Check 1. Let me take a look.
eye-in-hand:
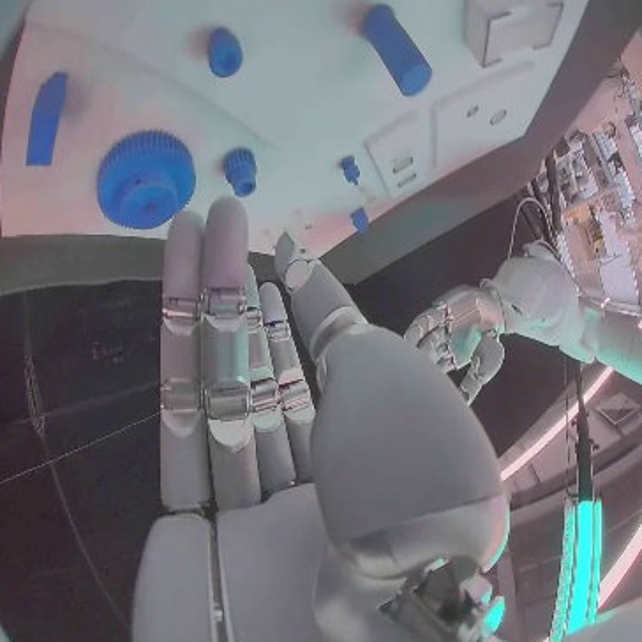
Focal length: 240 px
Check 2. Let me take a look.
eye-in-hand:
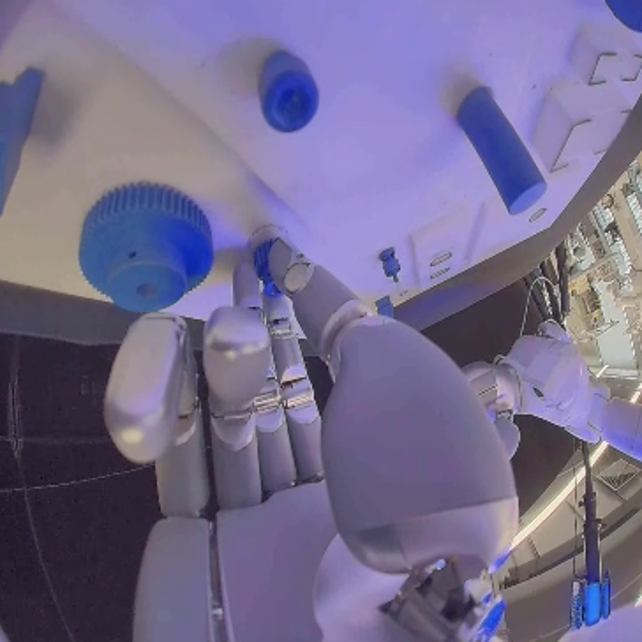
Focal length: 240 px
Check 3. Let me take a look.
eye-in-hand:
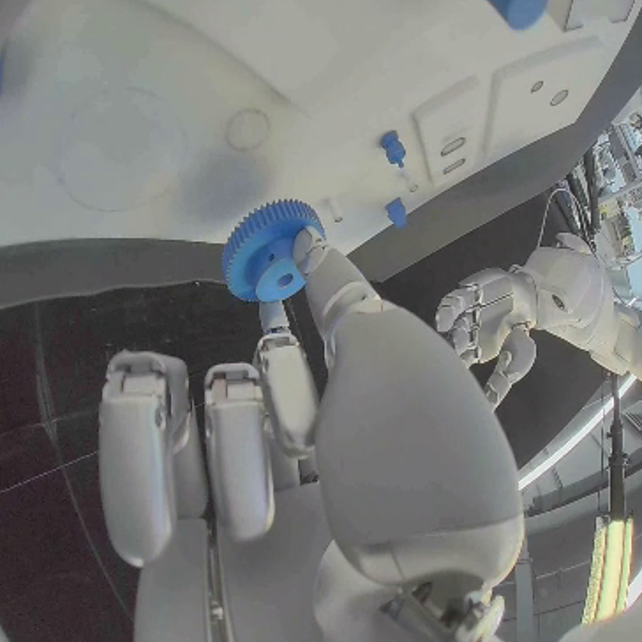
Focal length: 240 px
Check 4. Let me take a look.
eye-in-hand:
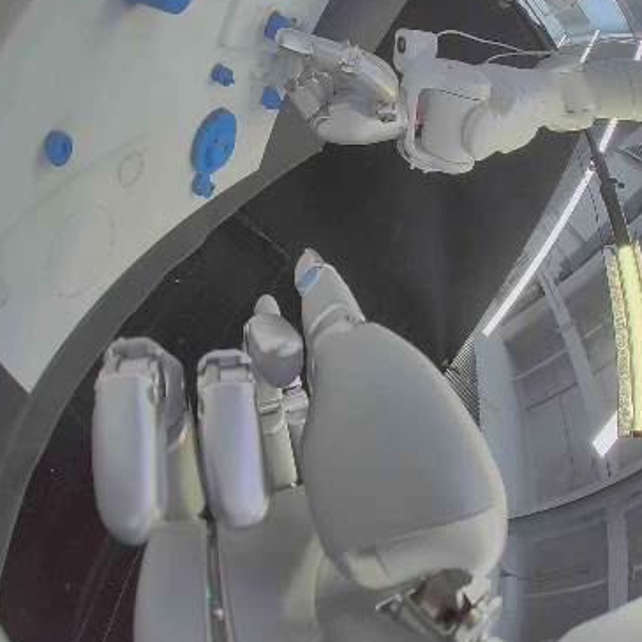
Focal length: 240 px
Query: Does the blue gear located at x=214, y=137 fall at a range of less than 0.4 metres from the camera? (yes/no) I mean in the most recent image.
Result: Yes
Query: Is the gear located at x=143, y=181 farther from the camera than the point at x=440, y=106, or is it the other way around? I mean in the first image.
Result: The point at x=440, y=106
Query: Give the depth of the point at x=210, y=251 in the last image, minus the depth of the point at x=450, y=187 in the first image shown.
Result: 0.426 metres
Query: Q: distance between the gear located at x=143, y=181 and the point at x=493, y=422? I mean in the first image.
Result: Around 1.481 metres
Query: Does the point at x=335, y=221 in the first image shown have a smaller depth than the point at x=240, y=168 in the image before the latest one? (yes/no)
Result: No
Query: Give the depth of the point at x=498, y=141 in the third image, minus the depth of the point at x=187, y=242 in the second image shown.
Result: 0.085 metres
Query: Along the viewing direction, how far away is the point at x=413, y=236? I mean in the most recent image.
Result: Around 1.037 metres
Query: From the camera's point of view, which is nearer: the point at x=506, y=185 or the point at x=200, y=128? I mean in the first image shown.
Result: The point at x=200, y=128
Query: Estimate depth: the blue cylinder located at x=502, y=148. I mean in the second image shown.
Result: Around 0.059 metres
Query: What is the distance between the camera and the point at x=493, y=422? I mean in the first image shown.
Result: Around 1.041 metres
